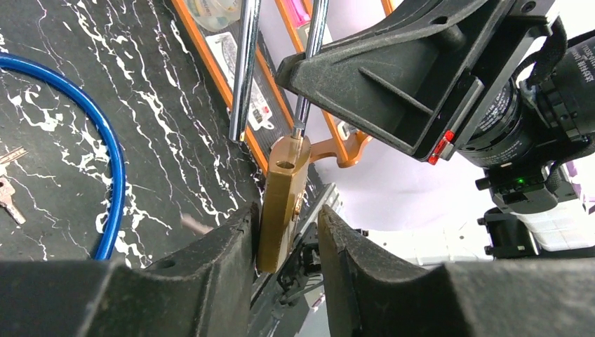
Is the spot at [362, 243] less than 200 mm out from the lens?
Yes.

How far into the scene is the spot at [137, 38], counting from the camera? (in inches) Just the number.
15.9

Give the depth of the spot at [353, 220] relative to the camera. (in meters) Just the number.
0.901

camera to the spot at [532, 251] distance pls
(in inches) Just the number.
16.7

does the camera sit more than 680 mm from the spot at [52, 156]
No.

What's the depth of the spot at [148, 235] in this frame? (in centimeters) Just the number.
35.3

